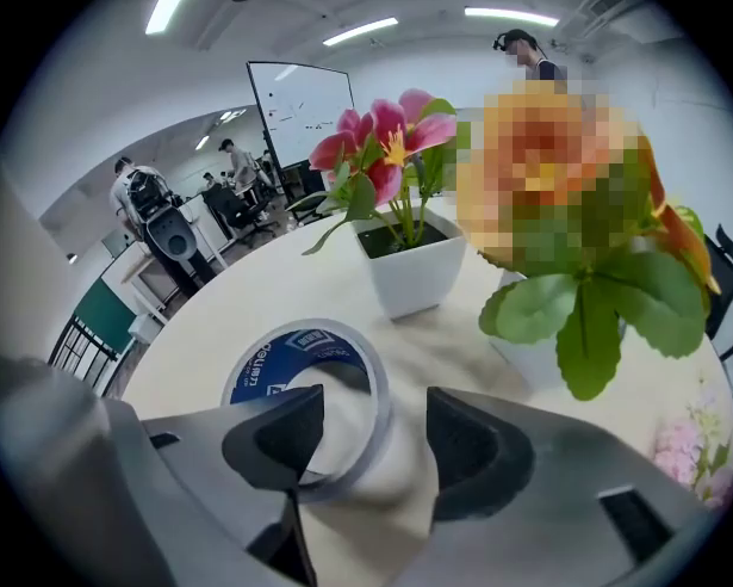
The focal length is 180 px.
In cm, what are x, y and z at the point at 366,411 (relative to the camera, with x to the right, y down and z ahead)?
(0.0, 8.4, 11.4)

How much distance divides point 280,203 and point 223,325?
186.22 inches

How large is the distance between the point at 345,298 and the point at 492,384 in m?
0.157

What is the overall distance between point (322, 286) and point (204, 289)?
0.903ft

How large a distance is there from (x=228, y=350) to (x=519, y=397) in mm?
277

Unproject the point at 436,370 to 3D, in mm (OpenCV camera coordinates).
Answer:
(52, 57, 122)

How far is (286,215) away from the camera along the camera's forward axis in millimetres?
3063

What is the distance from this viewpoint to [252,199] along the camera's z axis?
9.208 feet

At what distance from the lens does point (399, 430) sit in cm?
9.8

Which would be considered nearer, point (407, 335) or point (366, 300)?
point (407, 335)

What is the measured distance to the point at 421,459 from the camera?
82 mm

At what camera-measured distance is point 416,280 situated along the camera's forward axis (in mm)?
127

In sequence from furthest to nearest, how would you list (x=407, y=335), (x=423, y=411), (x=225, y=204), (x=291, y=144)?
1. (x=225, y=204)
2. (x=291, y=144)
3. (x=407, y=335)
4. (x=423, y=411)

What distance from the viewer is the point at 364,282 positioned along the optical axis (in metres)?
0.208

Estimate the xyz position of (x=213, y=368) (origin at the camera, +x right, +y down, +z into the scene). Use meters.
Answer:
(-0.170, 0.081, 0.157)

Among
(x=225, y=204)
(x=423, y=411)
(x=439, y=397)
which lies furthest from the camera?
(x=225, y=204)

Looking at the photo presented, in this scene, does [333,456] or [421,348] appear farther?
[421,348]

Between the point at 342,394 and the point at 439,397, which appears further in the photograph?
the point at 342,394

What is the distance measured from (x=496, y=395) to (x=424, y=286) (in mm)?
96

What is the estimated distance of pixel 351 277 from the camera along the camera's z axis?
0.219 m

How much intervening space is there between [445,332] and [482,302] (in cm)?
5.2

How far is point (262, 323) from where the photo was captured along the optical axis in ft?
0.629

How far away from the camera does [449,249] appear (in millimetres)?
112
